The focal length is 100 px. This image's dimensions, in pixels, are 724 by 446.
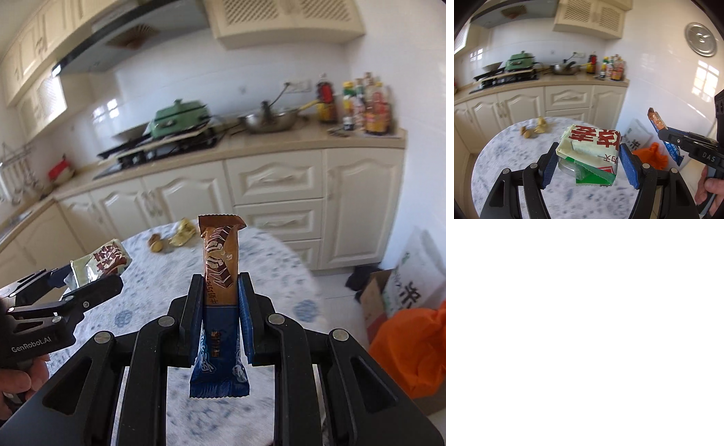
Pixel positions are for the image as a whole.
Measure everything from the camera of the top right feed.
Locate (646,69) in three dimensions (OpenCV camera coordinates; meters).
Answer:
(0.509, -0.437, 0.778)

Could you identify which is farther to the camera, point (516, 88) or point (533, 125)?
point (516, 88)

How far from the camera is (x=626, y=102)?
1.074 metres

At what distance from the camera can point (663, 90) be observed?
669mm

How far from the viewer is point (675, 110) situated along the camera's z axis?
0.595 m

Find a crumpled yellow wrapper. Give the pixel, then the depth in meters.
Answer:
[541, 126], 0.338 meters

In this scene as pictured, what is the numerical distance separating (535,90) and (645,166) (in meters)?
0.763

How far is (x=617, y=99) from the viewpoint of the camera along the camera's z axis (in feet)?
3.427

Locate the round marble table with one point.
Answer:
(505, 160)

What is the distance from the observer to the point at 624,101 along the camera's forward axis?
1.097m

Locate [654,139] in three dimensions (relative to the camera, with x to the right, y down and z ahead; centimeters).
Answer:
(57.5, 18.4, 79.0)

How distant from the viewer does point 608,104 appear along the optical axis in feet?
3.353

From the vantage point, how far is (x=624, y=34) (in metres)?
0.865

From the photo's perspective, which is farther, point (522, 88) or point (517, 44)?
point (517, 44)

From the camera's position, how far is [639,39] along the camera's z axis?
73.7 cm

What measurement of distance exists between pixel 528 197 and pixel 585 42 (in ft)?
4.744

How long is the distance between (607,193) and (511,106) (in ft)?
2.607

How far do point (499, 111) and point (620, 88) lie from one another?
3.577 feet

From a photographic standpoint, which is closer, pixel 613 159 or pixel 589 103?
pixel 613 159
